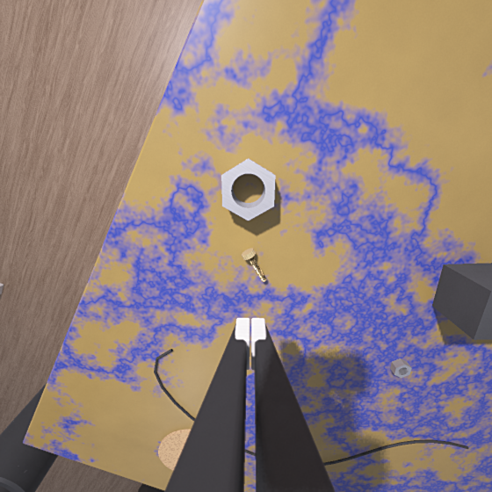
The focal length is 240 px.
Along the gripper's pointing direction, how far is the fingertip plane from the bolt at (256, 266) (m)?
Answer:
Approximately 0.090 m.
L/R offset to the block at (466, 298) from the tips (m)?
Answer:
My estimate is 0.174 m right.
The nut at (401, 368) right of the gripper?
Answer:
Yep
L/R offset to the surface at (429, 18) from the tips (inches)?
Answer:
4.5 in right to line up with the surface at (429, 18).
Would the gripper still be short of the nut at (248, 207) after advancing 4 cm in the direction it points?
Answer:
Yep
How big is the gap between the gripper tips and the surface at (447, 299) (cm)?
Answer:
Close to 19.7 cm.
